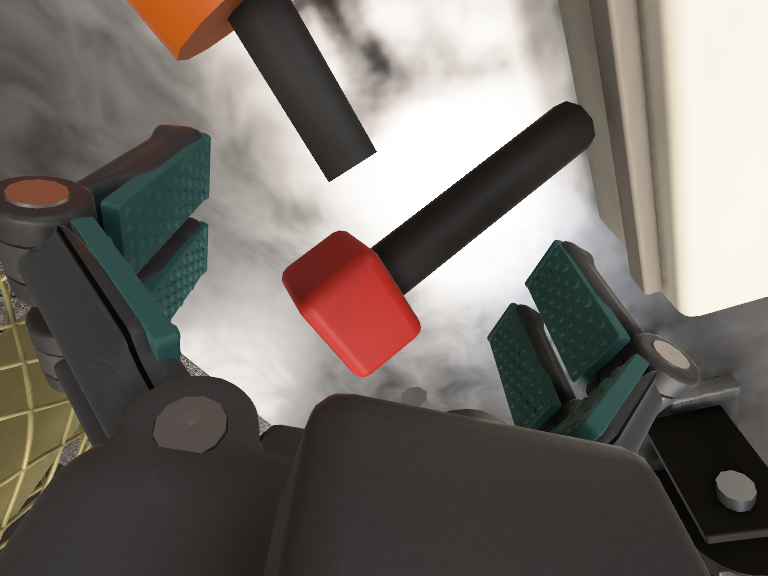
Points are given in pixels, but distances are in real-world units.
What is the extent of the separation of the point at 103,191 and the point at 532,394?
0.412 ft

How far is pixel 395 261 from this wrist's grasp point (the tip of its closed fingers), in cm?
2.6

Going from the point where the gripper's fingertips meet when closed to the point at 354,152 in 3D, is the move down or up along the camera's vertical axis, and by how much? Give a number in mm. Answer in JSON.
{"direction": "up", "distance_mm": 44}

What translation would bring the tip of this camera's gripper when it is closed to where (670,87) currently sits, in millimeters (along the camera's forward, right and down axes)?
(8, 110, -63)

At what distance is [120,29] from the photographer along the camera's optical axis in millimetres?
233

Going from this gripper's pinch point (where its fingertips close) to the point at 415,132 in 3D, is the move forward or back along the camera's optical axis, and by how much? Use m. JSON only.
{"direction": "forward", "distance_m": 0.132}

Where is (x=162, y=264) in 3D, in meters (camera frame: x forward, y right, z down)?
(0.107, -0.062, -0.007)

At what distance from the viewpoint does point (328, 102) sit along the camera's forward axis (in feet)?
0.499

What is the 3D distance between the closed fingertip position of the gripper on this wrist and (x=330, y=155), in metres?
0.052

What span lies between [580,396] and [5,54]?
23.06 inches

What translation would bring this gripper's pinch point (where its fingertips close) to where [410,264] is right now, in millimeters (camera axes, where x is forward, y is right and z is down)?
(26, 14, 2)

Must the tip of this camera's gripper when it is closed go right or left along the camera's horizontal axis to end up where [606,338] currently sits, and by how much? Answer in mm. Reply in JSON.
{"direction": "right", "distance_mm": 61}

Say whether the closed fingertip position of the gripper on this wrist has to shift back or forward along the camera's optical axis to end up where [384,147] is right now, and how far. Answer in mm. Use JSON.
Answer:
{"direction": "forward", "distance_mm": 139}

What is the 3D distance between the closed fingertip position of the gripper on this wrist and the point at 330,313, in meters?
0.028

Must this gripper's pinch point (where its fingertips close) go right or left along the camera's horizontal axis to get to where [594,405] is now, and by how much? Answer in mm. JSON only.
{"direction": "right", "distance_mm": 44}

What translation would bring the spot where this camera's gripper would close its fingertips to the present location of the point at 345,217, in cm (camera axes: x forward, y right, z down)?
(17.5, -2.8, -4.5)

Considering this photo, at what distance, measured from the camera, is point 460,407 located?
47.3 cm

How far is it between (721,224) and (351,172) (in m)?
0.218

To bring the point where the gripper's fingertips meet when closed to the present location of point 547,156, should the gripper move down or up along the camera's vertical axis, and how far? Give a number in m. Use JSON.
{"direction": "up", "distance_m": 0.047}

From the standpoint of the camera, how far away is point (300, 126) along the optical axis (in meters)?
0.157
